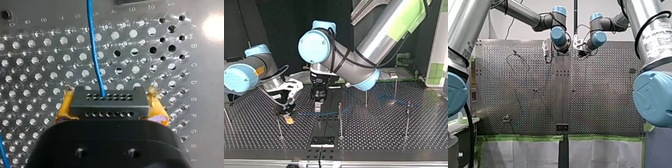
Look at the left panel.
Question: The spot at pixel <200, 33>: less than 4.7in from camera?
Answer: no

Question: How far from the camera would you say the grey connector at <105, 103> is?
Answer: The grey connector at <105, 103> sits 4.5in from the camera.

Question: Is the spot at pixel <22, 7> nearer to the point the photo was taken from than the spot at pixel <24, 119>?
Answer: yes

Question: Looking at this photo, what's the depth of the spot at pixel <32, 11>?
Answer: From where the picture was taken, the spot at pixel <32, 11> is about 9.3in away.

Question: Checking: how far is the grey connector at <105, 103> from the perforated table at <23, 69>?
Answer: The perforated table at <23, 69> lies at a distance from the grey connector at <105, 103> of about 7.1in.

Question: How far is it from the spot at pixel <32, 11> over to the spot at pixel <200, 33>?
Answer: The segment joining the spot at pixel <32, 11> and the spot at pixel <200, 33> has a length of 7.3in.

